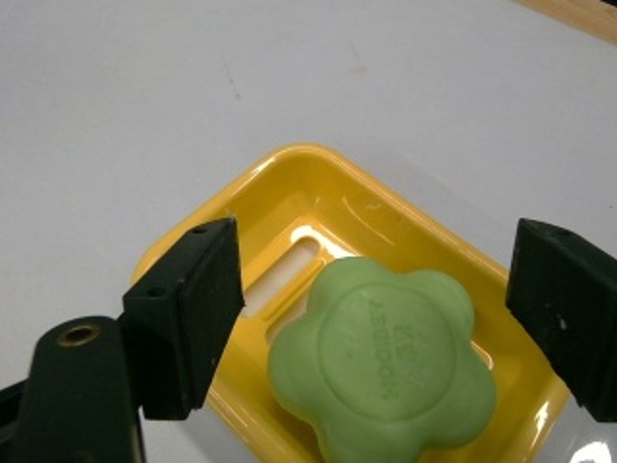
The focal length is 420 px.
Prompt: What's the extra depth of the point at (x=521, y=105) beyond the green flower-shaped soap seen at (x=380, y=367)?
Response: 11.0cm

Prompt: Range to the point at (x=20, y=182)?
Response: 20.9cm

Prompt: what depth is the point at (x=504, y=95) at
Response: 22.4cm

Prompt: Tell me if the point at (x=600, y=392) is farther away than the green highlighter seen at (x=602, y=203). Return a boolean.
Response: Green highlighter not visible

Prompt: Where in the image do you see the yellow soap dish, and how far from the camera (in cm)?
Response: (x=297, y=193), 17.5cm

